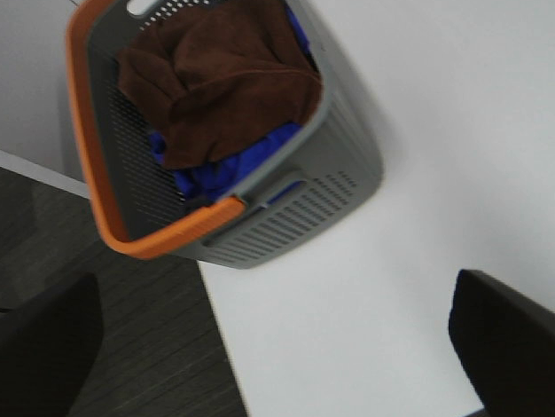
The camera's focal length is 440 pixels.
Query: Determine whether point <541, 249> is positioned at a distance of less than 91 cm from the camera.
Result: yep
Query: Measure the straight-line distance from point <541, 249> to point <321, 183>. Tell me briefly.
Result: Close to 20.8 cm.
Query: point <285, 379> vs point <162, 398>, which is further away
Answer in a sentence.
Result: Point <162, 398> lies farther out.
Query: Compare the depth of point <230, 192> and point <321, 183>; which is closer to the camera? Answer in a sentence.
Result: Pretty sure it's point <230, 192>.
